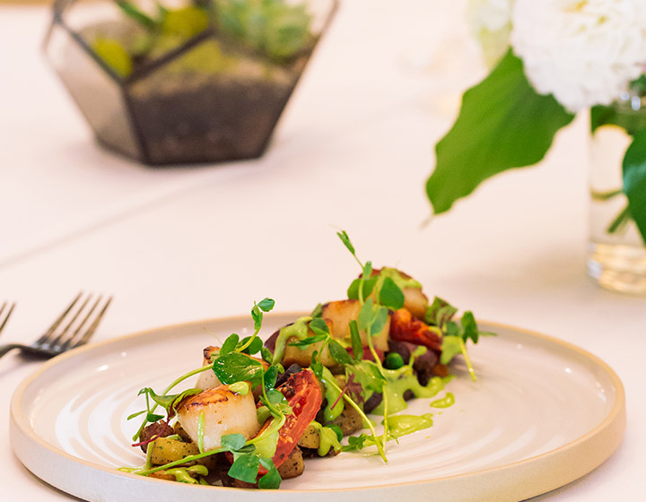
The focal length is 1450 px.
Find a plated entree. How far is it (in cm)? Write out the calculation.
Location: (306, 385)
Endpoints: (120, 469), (473, 315)
Apparent span = √((473 − 120)² + (469 − 315)²) = 385 px
Physical span ≈ 17.5 cm
Depth = focal length × physical span / apparent span = 1450 × 17.5 / 385 = 65.9 cm
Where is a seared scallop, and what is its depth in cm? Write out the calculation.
Location: (219, 415)
Endpoints: (178, 417), (255, 413)
Apparent span = √((255 − 178)² + (417 − 413)²) = 77 px
Physical span ≈ 3.3 cm
Depth = focal length × physical span / apparent span = 1450 × 3.3 / 77 = 62.1 cm
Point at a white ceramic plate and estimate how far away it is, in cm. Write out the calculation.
Location: (440, 463)
Endpoints: (14, 422), (624, 422)
Apparent span = 624 − 14 = 610 px
Physical span ≈ 28.5 cm
Depth = focal length × physical span / apparent span = 1450 × 28.5 / 610 = 67.7 cm
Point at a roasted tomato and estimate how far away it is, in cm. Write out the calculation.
Location: (301, 410)
Endpoints: (279, 465), (310, 369)
Apparent span = √((310 − 279)² + (465 − 369)²) = 101 px
Physical span ≈ 4.4 cm
Depth = focal length × physical span / apparent span = 1450 × 4.4 / 101 = 63.2 cm
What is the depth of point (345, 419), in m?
0.67
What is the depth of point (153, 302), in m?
0.93
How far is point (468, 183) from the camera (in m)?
0.90
